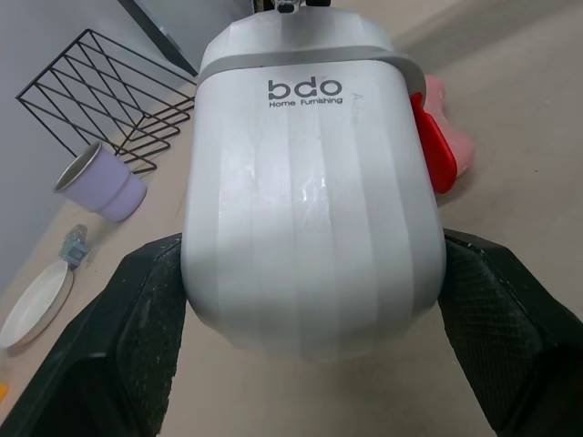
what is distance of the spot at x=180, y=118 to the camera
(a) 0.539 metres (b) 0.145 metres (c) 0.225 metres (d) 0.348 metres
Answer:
(a)
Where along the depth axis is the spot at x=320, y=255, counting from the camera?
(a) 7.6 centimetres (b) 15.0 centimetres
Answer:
(a)
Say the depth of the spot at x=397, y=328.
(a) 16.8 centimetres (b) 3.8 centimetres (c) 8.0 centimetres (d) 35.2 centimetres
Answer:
(c)
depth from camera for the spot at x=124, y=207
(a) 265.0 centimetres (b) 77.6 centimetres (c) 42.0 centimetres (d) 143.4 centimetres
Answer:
(c)
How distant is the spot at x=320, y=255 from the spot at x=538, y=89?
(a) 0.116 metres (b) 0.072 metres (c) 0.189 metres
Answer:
(c)
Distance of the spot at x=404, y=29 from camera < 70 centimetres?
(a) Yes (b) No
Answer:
(a)
